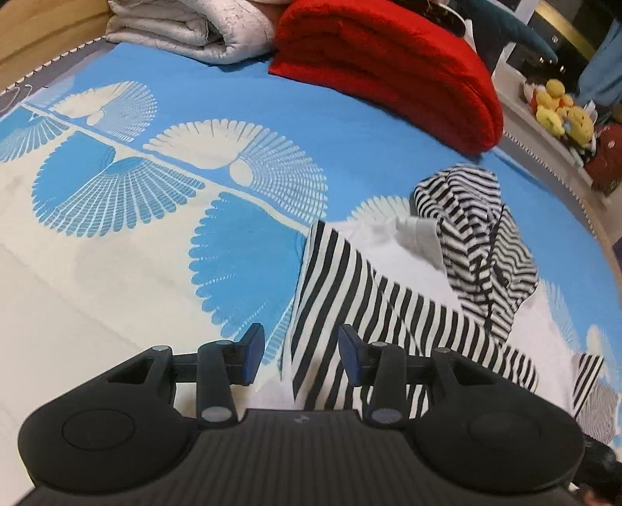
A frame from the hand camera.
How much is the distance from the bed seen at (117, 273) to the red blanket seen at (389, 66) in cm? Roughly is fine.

61 cm

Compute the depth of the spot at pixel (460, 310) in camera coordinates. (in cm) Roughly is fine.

32 cm

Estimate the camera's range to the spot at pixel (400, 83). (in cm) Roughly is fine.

52 cm

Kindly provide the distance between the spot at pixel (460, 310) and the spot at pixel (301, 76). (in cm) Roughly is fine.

57 cm

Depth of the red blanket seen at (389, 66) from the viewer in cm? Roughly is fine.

49 cm

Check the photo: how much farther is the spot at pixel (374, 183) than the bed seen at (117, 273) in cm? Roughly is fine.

18 cm

